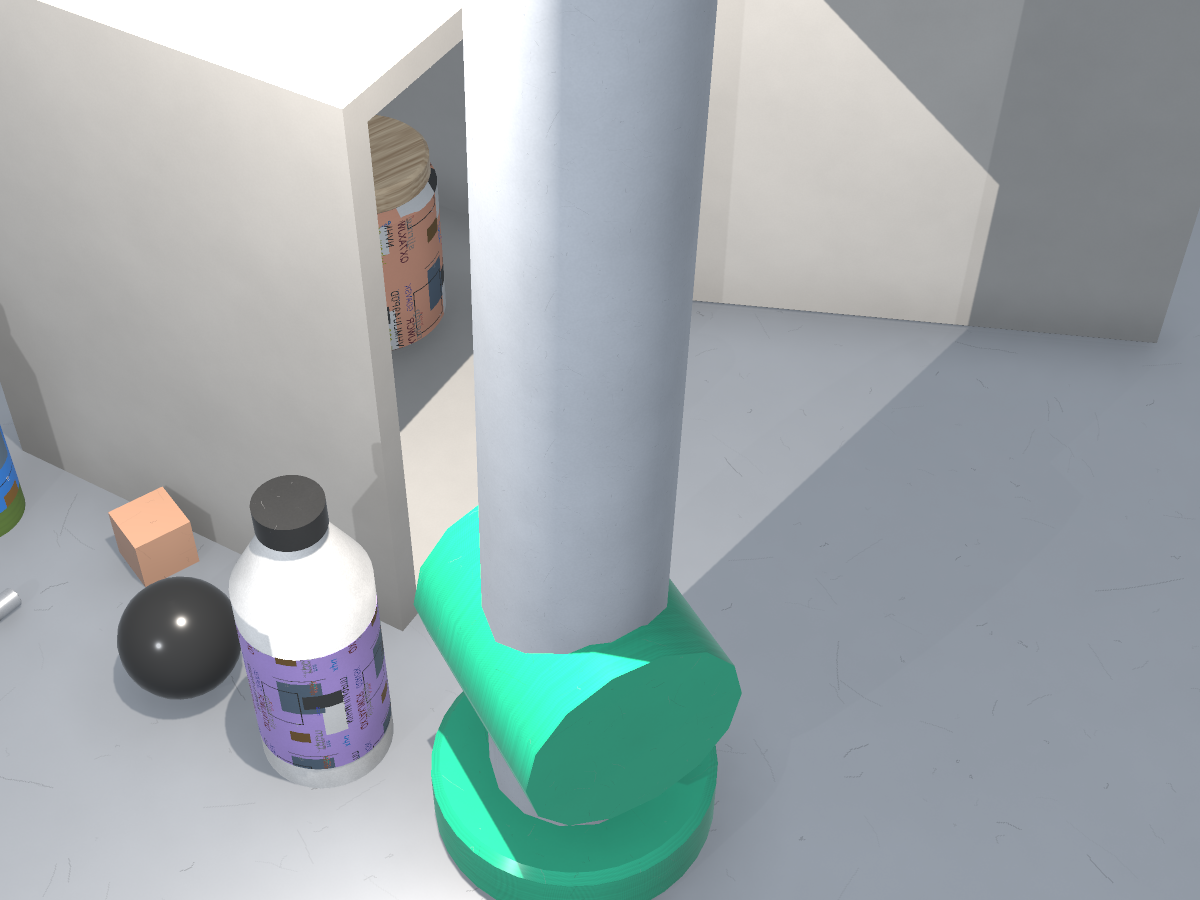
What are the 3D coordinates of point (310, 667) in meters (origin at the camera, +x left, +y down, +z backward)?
(0.120, 0.090, -0.722)

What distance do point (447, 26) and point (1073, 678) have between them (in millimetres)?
424

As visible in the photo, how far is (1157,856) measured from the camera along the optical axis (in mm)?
764

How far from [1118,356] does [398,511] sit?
44.1 centimetres

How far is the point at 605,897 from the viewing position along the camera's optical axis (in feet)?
2.38

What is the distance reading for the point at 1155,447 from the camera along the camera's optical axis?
3.087ft

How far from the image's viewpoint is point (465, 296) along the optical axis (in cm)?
100.3

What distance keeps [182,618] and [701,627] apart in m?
0.25

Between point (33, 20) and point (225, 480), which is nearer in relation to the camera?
point (33, 20)

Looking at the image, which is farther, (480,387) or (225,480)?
(225,480)

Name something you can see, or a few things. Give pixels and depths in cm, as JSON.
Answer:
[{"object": "ball", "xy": [178, 638], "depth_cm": 78.1}]

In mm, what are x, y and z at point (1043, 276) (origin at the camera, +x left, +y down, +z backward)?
(-247, -97, -973)

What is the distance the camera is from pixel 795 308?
101.3 centimetres

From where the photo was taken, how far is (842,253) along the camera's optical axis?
0.98 m

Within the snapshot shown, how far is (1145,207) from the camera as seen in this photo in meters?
0.93

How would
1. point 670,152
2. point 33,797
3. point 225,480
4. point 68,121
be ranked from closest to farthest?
point 670,152, point 68,121, point 33,797, point 225,480

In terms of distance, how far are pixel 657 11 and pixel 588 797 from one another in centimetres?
33.5

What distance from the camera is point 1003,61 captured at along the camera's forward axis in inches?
34.64
